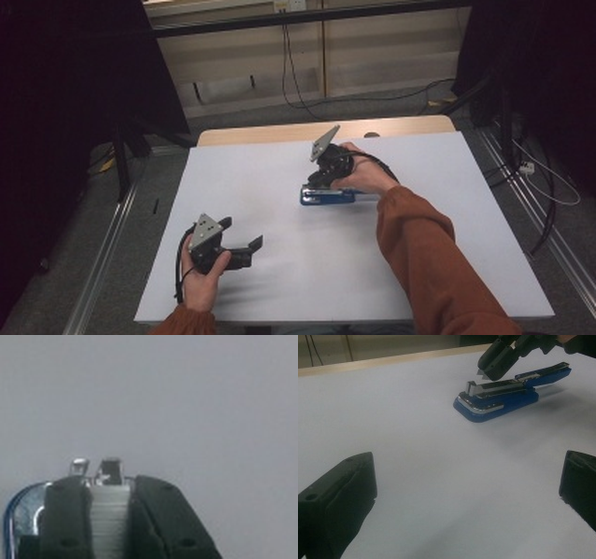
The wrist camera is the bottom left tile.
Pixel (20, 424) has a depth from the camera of 17 cm.
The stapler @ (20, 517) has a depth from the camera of 13 cm.
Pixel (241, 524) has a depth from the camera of 17 cm.
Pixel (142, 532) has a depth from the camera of 9 cm.
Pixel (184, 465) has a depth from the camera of 18 cm.
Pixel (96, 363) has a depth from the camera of 19 cm.
